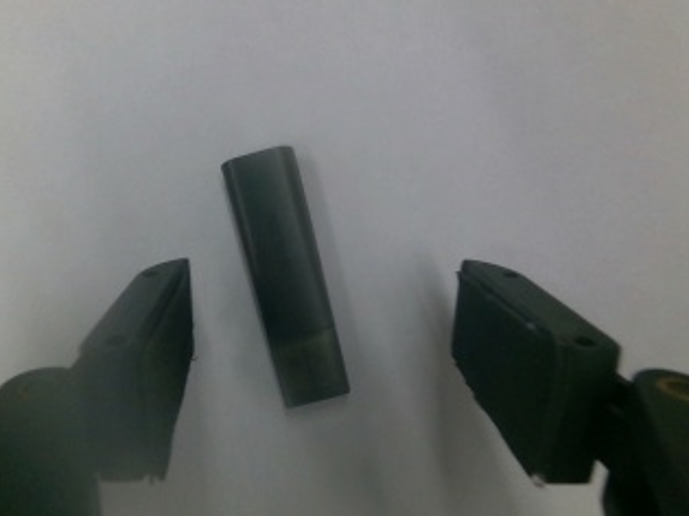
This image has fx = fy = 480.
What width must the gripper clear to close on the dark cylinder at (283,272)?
Somewhere near 1.7 cm.
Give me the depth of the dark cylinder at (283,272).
11.5 cm.
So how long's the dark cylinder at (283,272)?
Around 6.2 cm long.
